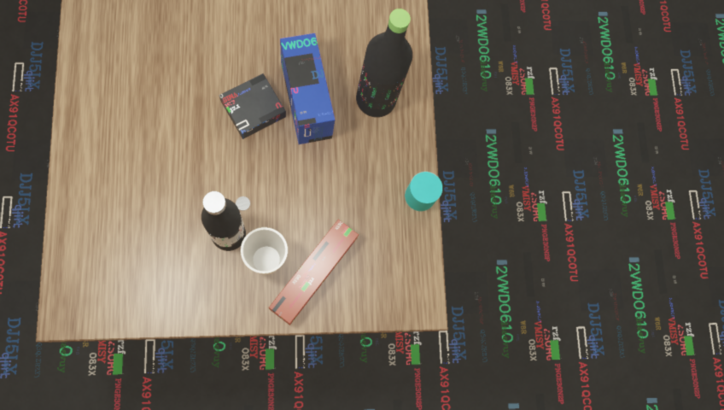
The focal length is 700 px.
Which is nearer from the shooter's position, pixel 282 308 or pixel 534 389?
pixel 282 308

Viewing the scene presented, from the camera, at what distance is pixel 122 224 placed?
1.204 m

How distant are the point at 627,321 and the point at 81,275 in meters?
1.463

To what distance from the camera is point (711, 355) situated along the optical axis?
196.0 cm

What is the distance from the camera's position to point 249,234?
1124 millimetres

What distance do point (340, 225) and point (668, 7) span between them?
1.578m

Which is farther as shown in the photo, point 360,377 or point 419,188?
point 360,377

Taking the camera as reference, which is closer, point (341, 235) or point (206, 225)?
point (206, 225)

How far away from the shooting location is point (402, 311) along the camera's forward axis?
1.214 metres

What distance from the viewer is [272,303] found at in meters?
1.160

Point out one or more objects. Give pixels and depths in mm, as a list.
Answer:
- box (313,272): 1179 mm
- cup (264,250): 1212 mm
- bottle (223,222): 1049 mm

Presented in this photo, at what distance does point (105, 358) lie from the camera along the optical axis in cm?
180.6

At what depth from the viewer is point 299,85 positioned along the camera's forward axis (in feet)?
3.912

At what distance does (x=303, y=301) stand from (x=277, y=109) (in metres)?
0.344

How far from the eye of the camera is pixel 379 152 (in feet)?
4.197

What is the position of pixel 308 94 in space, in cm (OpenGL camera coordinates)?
(-9.1, 18.8, -119.0)

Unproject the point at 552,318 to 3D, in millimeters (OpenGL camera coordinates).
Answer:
(530, -314, -1943)

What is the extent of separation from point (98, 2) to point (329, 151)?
1.683ft
